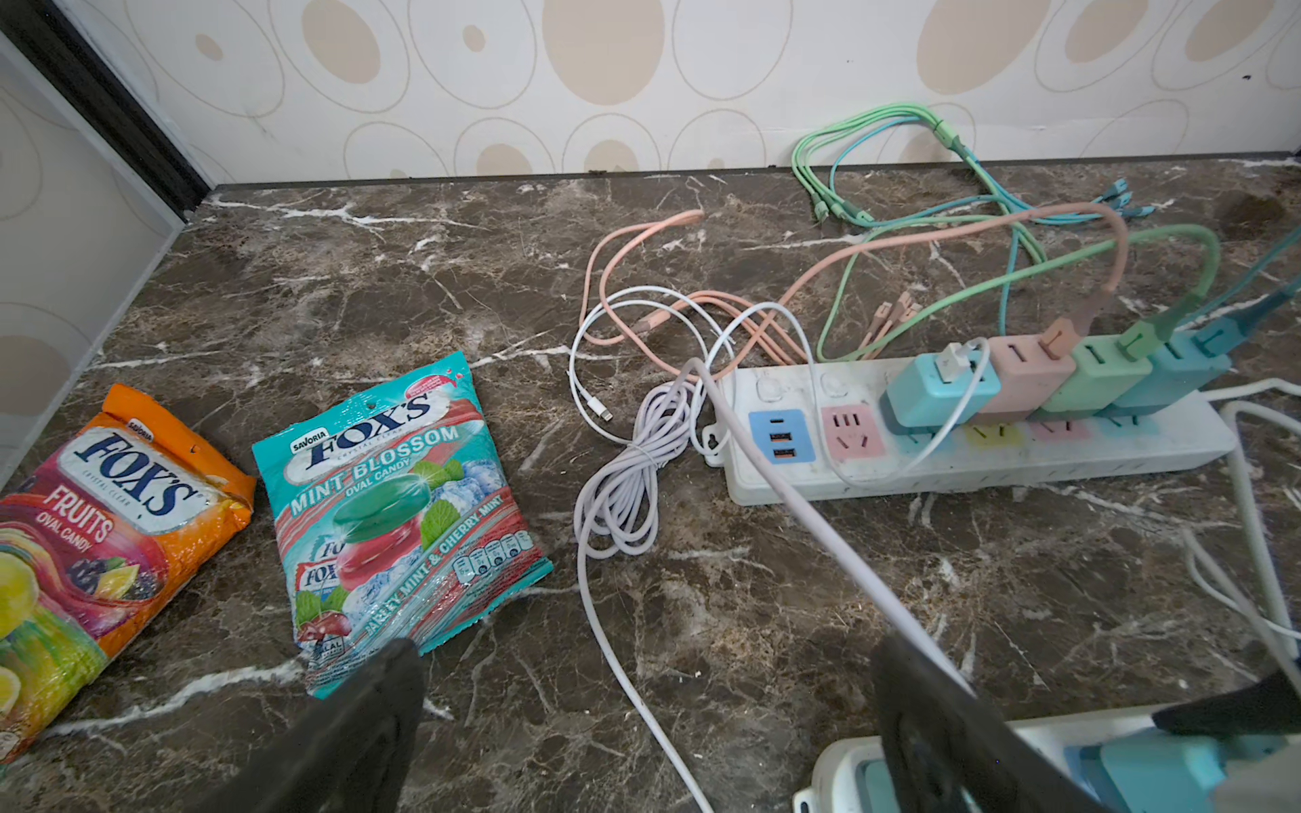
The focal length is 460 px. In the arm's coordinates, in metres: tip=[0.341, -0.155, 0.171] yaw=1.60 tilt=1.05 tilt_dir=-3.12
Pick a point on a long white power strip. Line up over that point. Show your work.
Long white power strip: at (984, 456)
Where the gripper would land: (634, 704)
Offset right in the image ≈ 0.202 m
Offset up in the image ≈ 0.111 m
Image right, in the arm's axes = (cos(yaw), sin(yaw)) = (cos(1.60), sin(1.60)) = (-0.029, 1.000)
Image up, in the arm's axes = (-sin(yaw), cos(yaw)) = (-1.000, -0.029)
Move = offset right × image right + offset up × image up = 0.202 × (-0.029, 1.000) + 0.111 × (-1.000, -0.029) = (-0.117, 0.199) m
Target = tip + move = (0.341, -0.155) + (-0.117, 0.199) = (0.224, 0.044) m
Length of the move = √((-0.117)² + 0.199²) = 0.231 m
Lined up before the move (within 0.02 m)? 0.231 ≥ 0.02, so no
